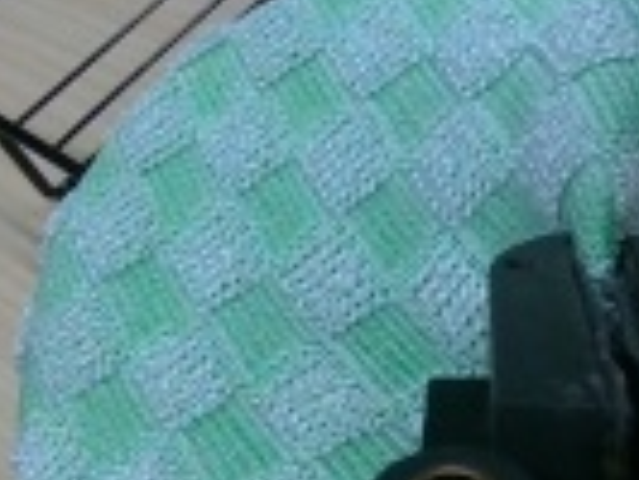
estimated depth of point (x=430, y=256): 0.12 meters
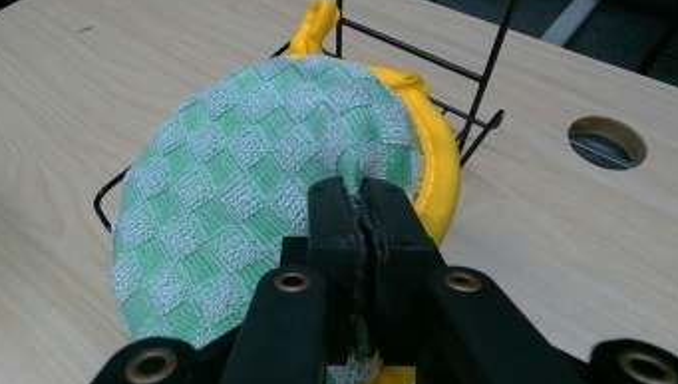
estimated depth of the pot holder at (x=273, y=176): 0.12 meters
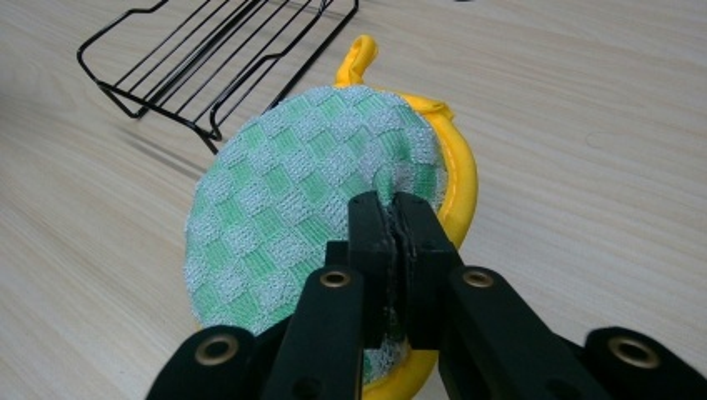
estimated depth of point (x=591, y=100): 0.25 meters
